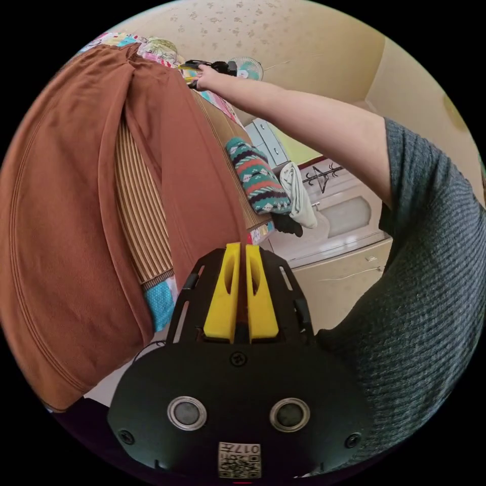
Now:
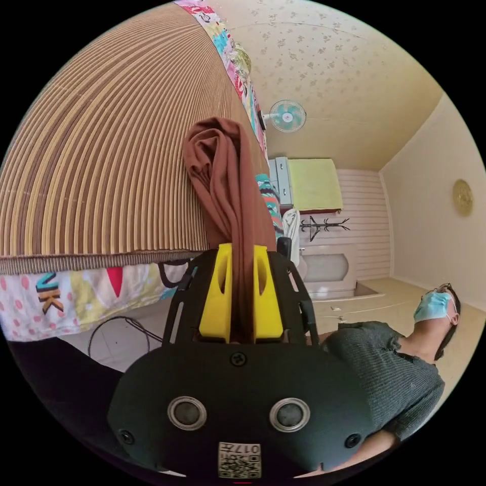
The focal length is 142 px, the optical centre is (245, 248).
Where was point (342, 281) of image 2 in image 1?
[369, 225]
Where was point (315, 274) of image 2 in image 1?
[339, 226]
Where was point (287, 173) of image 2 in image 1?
[271, 131]
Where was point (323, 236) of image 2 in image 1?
[334, 183]
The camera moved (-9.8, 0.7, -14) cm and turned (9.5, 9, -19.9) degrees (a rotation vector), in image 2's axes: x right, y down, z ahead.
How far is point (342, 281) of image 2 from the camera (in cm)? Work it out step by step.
Match in image 1: (369, 225)
Lens distortion: too large to triangulate
Depth ≈ 274.3 cm
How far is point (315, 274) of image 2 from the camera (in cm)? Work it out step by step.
Match in image 1: (339, 226)
Lens distortion: too large to triangulate
Depth ≈ 295.8 cm
